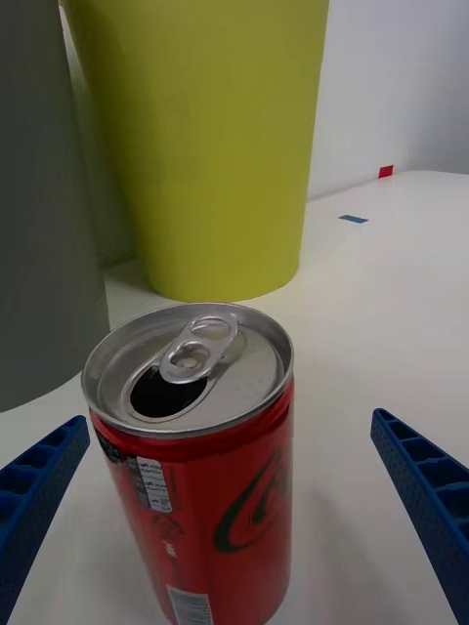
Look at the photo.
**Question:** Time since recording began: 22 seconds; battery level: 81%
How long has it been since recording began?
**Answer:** 22 seconds

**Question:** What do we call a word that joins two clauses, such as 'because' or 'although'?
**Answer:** It is called a conjunction.

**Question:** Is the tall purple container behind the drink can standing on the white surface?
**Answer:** The tall container directly behind the can is yellow, not purple, and it does stand on the white surface.

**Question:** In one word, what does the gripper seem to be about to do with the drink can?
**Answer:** Grasping

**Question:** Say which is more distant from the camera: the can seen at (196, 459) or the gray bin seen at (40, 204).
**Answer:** the gray bin

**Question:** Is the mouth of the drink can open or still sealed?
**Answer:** It is open

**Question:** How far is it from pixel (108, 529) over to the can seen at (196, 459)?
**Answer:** 4.5 inches

